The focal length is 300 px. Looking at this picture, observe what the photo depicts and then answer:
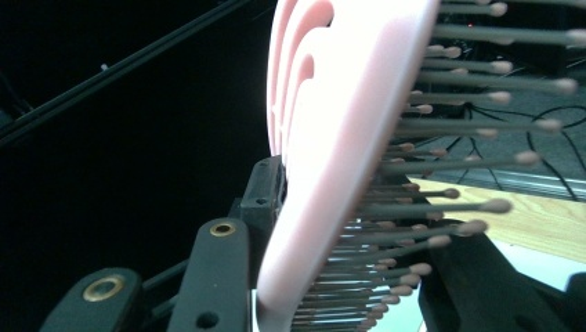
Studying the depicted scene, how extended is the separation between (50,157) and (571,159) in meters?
1.697

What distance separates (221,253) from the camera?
0.216 feet

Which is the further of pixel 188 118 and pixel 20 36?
pixel 188 118

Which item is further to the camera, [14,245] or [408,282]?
[14,245]

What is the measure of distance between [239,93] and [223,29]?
24.0cm

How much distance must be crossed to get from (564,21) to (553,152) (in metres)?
0.486

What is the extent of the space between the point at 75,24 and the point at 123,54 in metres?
0.133

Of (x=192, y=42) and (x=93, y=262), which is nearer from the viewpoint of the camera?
(x=93, y=262)

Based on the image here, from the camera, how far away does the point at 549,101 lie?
1.365 meters

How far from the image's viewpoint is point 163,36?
986 millimetres

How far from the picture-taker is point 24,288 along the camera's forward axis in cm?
80.6

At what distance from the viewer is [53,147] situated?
2.628 ft

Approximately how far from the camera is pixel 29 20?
766 mm

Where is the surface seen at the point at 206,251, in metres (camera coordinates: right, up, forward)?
(-0.019, -0.019, 0.066)

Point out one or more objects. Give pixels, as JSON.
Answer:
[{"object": "pink brush", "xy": [339, 151]}]

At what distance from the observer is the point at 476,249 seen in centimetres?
6.7

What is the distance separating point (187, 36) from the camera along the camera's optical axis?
1027 mm

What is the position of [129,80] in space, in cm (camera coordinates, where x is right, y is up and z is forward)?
(-49.6, 26.1, 91.1)
